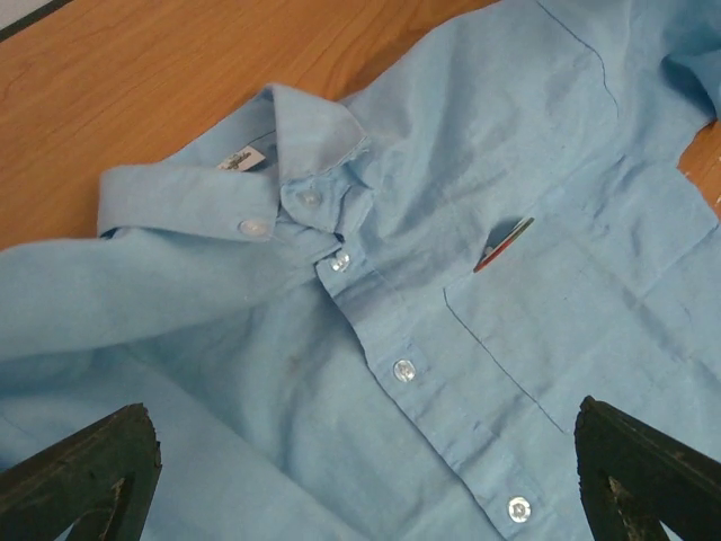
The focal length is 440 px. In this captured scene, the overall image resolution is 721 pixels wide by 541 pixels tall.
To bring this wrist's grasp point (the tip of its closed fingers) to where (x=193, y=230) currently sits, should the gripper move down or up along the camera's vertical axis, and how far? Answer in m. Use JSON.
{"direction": "up", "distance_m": 0.054}

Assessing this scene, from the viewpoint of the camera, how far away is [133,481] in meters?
0.086

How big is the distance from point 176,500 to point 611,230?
11.25 inches

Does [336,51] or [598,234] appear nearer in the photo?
[598,234]

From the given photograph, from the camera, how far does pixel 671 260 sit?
0.902 ft

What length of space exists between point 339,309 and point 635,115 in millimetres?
258

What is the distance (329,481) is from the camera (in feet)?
0.716

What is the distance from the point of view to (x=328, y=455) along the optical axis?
0.729ft

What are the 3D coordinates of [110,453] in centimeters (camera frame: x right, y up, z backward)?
(-4.4, -3.2, -7.8)

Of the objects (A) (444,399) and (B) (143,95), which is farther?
(B) (143,95)

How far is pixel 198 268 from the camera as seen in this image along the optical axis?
0.203 metres

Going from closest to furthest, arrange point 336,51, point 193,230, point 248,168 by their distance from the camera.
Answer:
1. point 193,230
2. point 248,168
3. point 336,51

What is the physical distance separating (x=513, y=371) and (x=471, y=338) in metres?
0.029

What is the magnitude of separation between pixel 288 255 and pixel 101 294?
8.5 cm

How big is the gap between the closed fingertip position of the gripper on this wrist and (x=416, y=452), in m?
0.145

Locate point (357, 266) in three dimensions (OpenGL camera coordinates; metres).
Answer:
(0.000, 0.003, -0.244)

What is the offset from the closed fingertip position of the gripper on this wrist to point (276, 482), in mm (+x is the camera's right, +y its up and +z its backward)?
(-35, -55, -92)

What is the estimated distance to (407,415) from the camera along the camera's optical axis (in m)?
0.231

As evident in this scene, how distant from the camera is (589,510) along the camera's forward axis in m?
0.087

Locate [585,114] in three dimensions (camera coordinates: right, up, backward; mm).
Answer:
(136, 94, -260)

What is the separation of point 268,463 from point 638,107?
336 millimetres

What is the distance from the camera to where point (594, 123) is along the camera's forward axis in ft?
0.868

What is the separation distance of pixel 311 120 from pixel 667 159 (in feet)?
0.810

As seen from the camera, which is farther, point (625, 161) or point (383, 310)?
point (625, 161)

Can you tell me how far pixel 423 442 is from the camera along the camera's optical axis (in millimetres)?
227

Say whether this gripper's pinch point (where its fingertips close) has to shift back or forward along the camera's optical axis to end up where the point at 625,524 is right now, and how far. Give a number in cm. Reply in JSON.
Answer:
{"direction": "back", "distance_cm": 1.7}

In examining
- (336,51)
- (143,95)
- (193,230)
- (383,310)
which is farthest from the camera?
(336,51)
